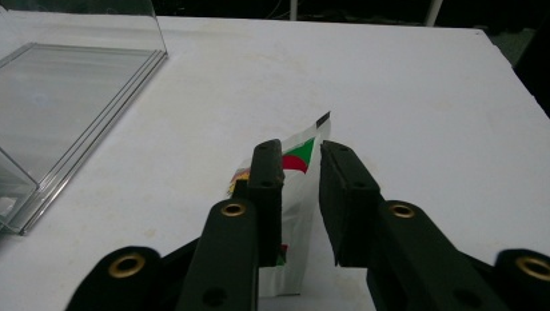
depth of pixel (477, 38) (cm): 29.2
line length pixel (20, 140) to pixel (96, 158) (cm): 5.9
d(pixel (303, 279), pixel (509, 224)) (cm): 11.4
depth offset pixel (478, 15) relative to pixel (20, 140) (cm): 159.7
camera depth of pixel (303, 279) (cm): 13.4
